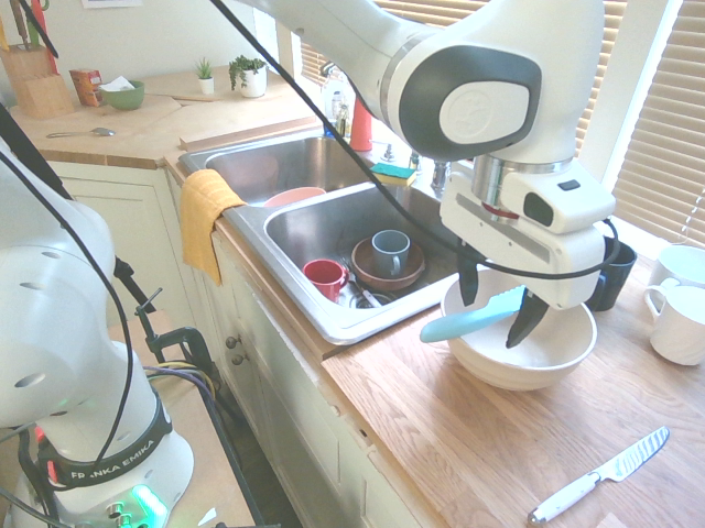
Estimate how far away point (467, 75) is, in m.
0.297
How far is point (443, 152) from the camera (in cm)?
33.4
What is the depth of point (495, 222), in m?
0.445
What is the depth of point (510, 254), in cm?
43.2
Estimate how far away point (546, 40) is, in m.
0.314
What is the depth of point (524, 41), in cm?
31.2
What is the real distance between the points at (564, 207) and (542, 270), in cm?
7.1
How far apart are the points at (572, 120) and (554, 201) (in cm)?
6.9
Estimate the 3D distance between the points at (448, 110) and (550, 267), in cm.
17.5
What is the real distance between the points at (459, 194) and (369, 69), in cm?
17.5
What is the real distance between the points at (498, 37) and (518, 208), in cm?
14.1
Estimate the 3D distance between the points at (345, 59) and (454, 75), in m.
0.136
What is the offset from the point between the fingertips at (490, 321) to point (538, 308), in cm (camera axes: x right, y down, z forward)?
2.3, -2.4, -8.0
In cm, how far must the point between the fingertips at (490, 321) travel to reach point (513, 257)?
12.1
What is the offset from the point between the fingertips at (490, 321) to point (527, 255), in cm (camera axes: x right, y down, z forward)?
-0.1, -7.8, -11.2
